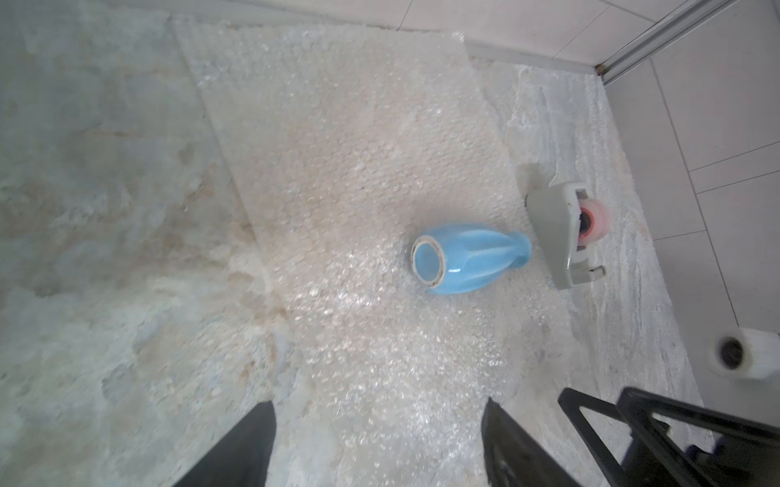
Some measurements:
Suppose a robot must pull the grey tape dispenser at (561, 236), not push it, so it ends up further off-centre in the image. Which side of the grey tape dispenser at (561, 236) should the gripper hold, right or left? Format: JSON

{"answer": "right"}

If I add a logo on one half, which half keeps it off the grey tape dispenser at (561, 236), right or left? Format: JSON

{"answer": "left"}

